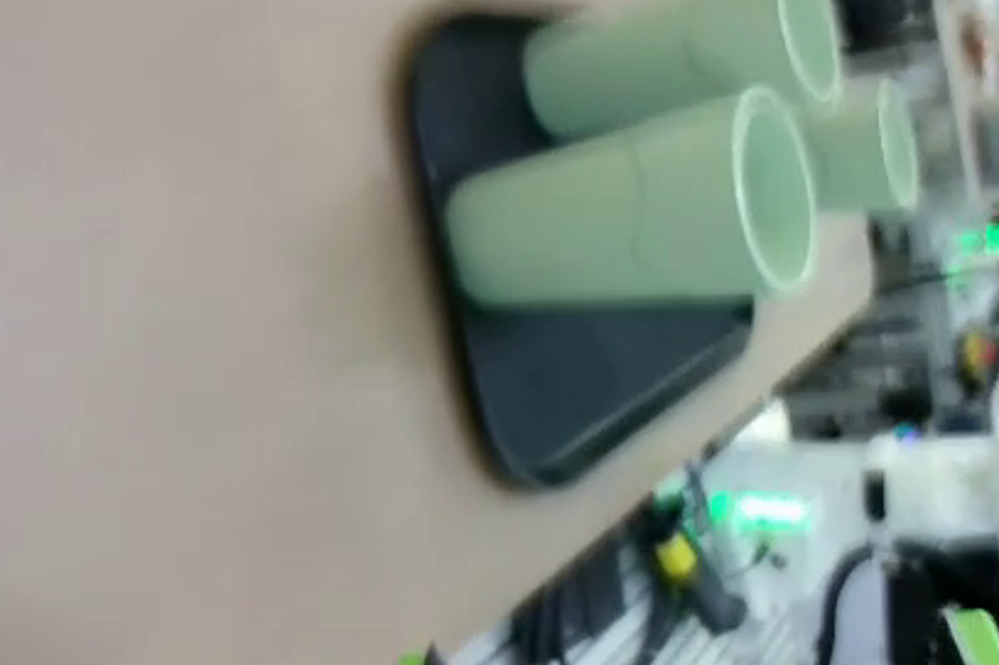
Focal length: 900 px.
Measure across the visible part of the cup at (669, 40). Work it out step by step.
Actual span: about 17.4 cm
Opposite edges: (524, 59), (836, 20)
Span in the image = sqrt((836 - 524)^2 + (59 - 20)^2) = 314 px
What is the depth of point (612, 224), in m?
0.367
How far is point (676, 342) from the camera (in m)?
0.610
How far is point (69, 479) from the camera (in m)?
0.252
